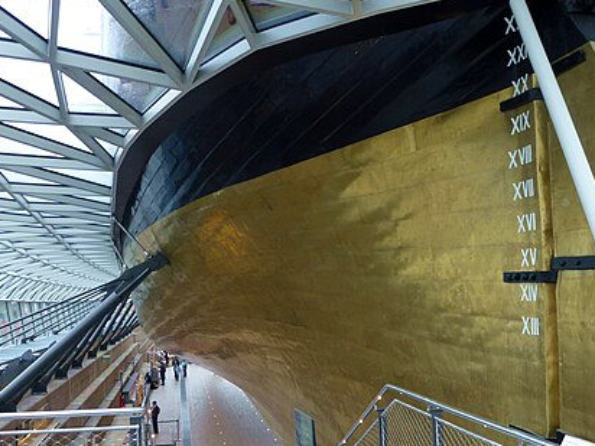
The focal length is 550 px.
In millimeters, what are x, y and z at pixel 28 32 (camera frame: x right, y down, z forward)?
(-3483, -2466, 7202)

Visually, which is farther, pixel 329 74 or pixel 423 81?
pixel 329 74

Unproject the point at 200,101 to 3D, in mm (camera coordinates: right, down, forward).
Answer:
(-1381, -1721, 7875)

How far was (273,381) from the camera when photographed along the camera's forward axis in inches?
442

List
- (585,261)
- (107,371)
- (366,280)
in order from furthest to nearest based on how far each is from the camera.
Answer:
(107,371) > (366,280) > (585,261)

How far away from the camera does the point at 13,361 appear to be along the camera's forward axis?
18.4 metres

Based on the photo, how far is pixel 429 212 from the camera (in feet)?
17.2

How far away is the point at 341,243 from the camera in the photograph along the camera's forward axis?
6.48 m

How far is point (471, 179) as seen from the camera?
4.79 m

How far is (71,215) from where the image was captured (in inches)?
807

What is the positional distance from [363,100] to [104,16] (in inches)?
146

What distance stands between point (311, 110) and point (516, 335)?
11.3ft

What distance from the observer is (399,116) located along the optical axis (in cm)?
551

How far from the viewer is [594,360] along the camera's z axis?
385 centimetres

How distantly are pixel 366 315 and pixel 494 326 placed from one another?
196 centimetres

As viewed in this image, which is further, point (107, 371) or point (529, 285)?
point (107, 371)

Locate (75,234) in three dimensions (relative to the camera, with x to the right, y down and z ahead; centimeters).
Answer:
(-1025, 54, 2566)

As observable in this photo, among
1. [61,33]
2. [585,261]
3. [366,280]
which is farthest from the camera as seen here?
[61,33]

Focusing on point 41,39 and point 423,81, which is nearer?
point 423,81

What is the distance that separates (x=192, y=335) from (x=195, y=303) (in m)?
3.63

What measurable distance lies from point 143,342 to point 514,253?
225 feet

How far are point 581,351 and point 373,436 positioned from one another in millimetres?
3831

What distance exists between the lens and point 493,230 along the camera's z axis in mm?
4635
